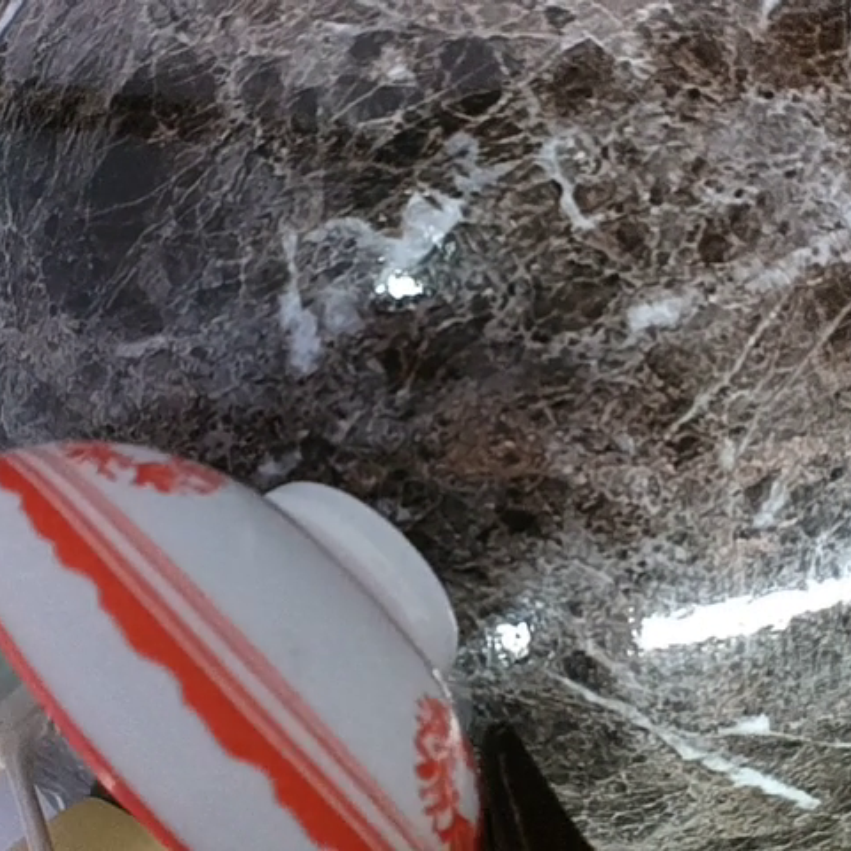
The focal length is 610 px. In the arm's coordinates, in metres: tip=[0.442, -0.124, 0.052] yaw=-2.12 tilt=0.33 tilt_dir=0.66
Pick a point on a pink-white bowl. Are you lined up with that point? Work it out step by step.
Pink-white bowl: pixel (220, 669)
Where the gripper would land: (471, 637)
Offset right in the picture ≈ -0.012 m
Offset up in the picture ≈ 0.038 m, after correcting for the viewing angle (in raw pixels, the point is below the landing spot)
Picture right, in the arm's axes = (cos(yaw), sin(yaw)) = (cos(-2.12), sin(-2.12)) = (-0.522, -0.853)
Picture up, in the arm's axes = (-sin(yaw), cos(yaw)) = (0.853, -0.522)
Move = offset right × picture right + offset up × picture up = -0.012 × (-0.522, -0.853) + 0.038 × (0.853, -0.522) = (0.039, -0.010) m
Goal = tip + move = (0.442, -0.124) + (0.039, -0.010) = (0.481, -0.134) m
Distance to move = √(0.039² + (-0.010)²) = 0.040 m
Lined up (within 0.02 m)? 0.040 ≥ 0.02, so no
